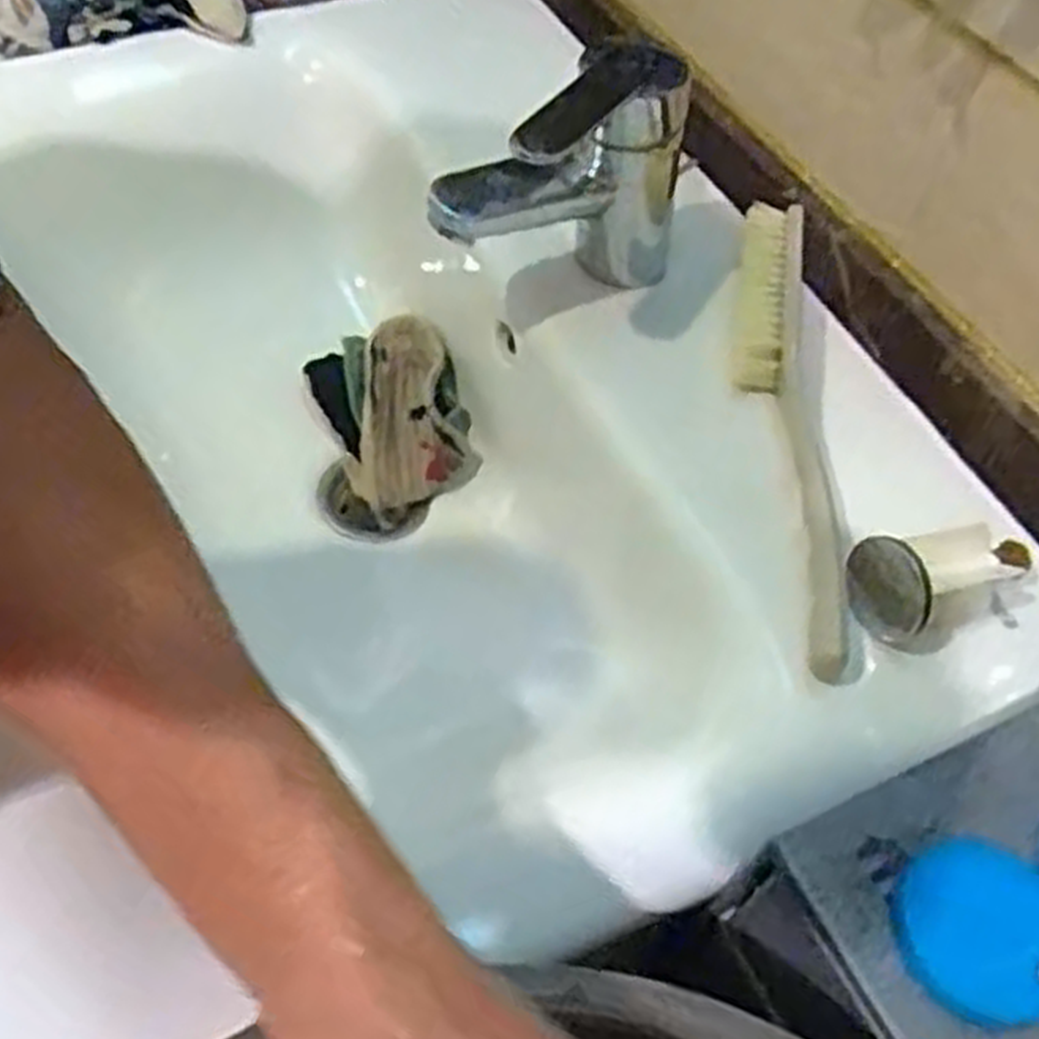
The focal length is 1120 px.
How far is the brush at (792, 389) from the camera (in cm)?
47.2
